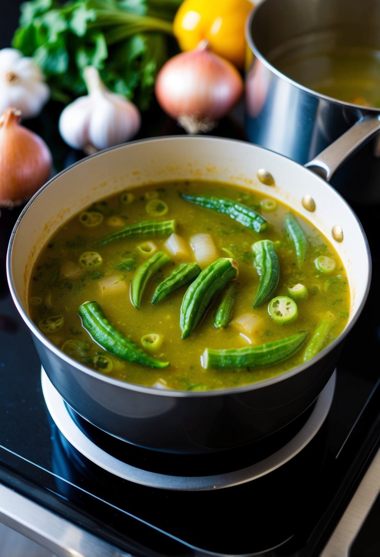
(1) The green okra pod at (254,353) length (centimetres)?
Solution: 6.6
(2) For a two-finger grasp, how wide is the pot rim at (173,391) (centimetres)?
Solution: 19.8
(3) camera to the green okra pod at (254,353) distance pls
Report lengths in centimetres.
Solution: 57.2
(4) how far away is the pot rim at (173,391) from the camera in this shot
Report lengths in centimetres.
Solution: 49.1
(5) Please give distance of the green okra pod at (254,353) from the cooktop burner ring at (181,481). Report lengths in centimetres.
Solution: 9.3
